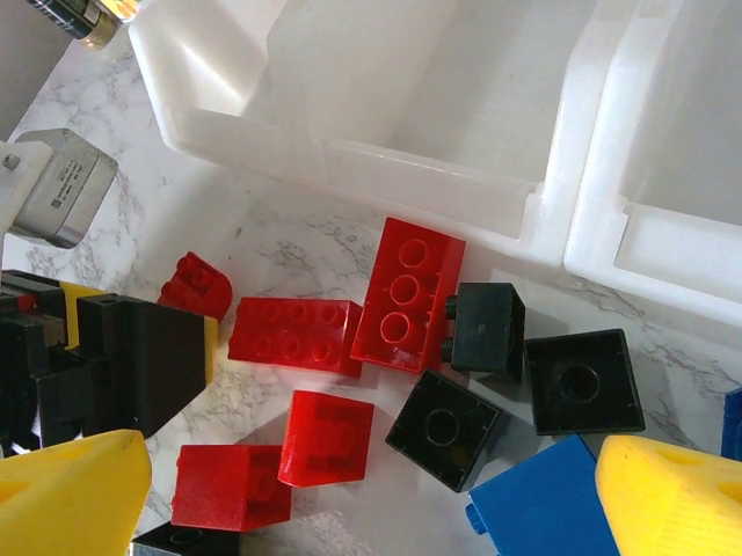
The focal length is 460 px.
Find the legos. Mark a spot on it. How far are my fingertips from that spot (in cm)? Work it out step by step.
Where the fingertips would meet: at (373, 457), depth ~ 9.3 cm
Legos: at (406, 290), depth ~ 18.9 cm
Ahead = object depth - fingertip depth = 18.9 - 9.3 = 9.6 cm
Right of the fingertips ~ 1.4 cm
Down from the fingertips ~ -3.3 cm
Distance = sqrt(ahead**2 + right**2 + down**2) = sqrt(9.6**2 + 1.4**2 + (-3.3)**2) = 10.2 cm
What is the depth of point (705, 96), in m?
0.175
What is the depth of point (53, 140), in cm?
17.4
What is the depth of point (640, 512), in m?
0.080
